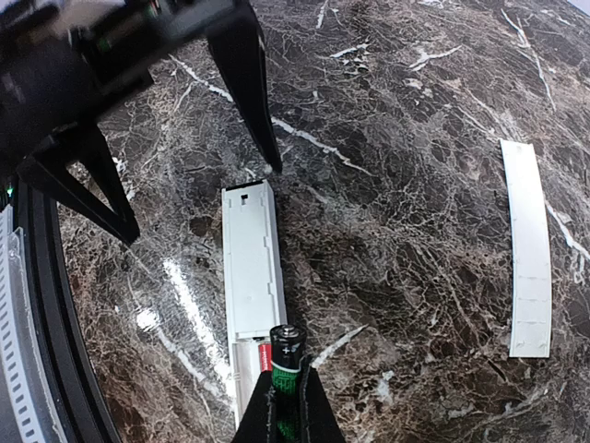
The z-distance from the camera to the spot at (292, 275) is 19 cm.
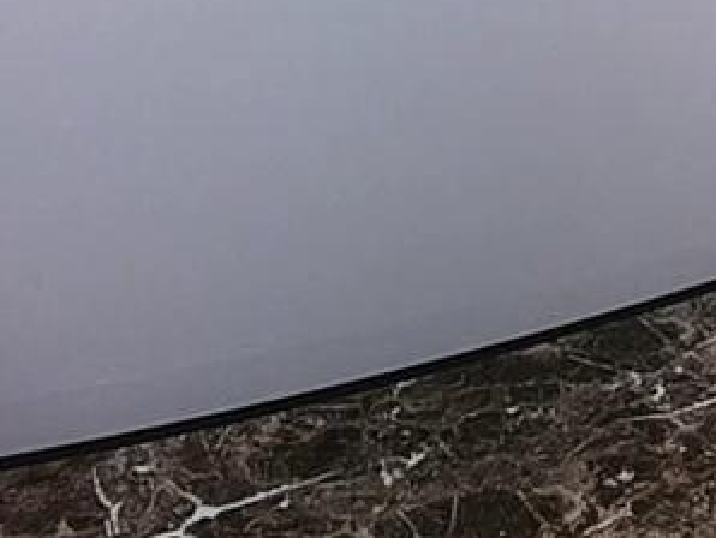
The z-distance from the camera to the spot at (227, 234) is 61 cm.
